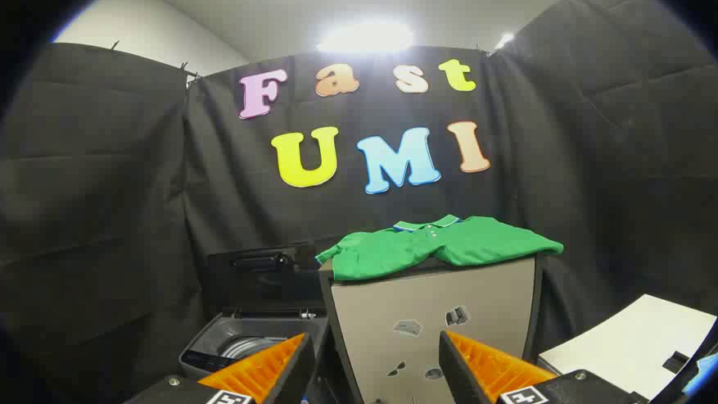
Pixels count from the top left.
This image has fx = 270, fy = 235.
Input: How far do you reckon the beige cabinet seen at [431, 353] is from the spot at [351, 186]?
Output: Approx. 933 mm
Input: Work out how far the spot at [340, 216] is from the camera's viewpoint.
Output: Approx. 1197 mm
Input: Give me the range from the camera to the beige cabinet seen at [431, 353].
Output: Approx. 393 mm
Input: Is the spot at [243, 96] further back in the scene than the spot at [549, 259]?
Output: Yes
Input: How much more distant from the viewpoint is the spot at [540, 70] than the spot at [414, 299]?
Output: Approx. 553 mm
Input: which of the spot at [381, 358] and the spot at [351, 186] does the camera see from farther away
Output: The spot at [351, 186]
